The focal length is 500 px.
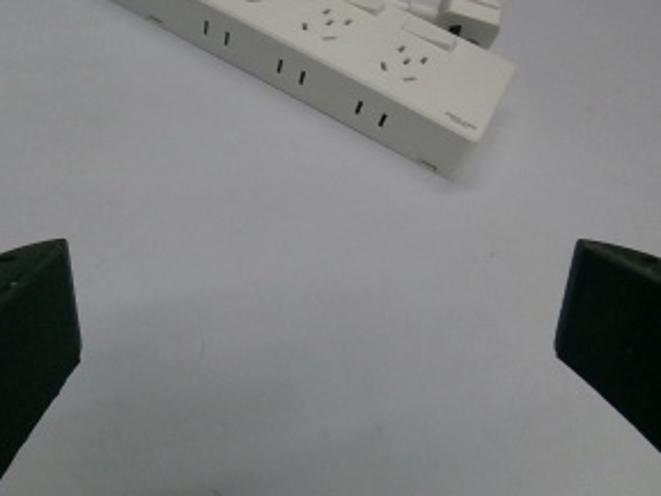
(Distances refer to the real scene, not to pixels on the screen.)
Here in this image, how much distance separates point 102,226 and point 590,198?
0.231 m

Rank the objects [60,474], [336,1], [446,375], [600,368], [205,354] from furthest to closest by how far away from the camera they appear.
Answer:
[336,1], [446,375], [205,354], [60,474], [600,368]

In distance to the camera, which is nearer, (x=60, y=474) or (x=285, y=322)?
(x=60, y=474)

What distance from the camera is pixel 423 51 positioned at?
0.259 meters

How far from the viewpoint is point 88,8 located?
0.248m

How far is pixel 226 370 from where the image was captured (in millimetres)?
152

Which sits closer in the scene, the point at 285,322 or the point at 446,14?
the point at 285,322

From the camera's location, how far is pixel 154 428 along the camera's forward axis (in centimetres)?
13.5

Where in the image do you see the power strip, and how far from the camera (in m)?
[320,65], 0.232 m

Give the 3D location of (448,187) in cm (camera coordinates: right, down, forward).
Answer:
(5.4, -2.8, 23.7)

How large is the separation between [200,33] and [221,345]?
0.169m

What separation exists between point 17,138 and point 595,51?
0.379m

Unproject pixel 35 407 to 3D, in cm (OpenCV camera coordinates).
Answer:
(-4.5, 2.5, 7.2)

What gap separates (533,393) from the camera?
180 mm

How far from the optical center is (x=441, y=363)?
0.578ft

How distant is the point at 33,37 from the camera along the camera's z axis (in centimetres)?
22.2

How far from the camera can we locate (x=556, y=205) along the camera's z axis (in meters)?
0.251

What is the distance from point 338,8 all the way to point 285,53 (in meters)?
0.052
